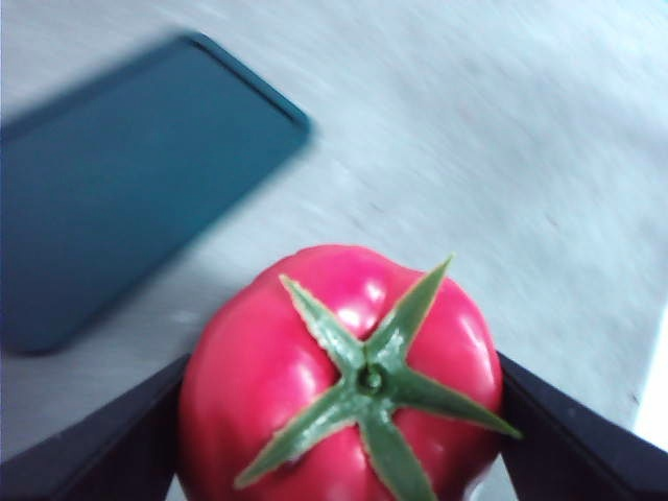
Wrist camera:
For this image, is the green leafy stem at [367, 379] less than 21 cm away from the camera? Write 1 for yes and 0 for no.
Answer:
1
Tell me the distance from the viewpoint to the spot at pixel [576, 103].
Answer:
53.0 cm
What's the distance to the spot at pixel [467, 145] from the camera position?
Answer:
45.5 cm
